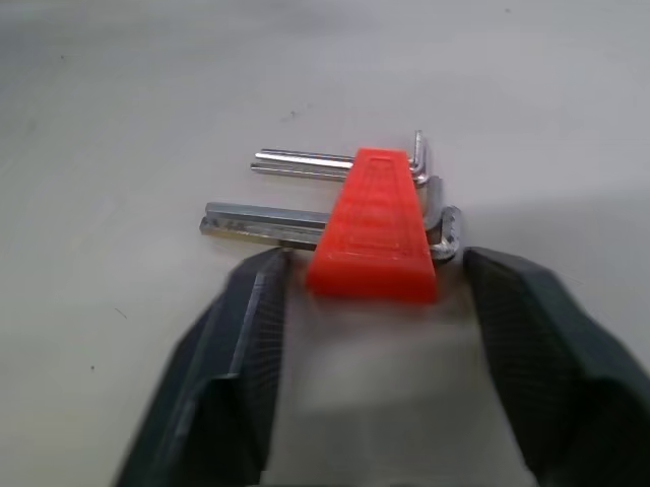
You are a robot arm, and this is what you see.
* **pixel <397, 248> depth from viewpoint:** 0.092 m
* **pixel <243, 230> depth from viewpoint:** 0.112 m
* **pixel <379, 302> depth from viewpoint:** 0.102 m
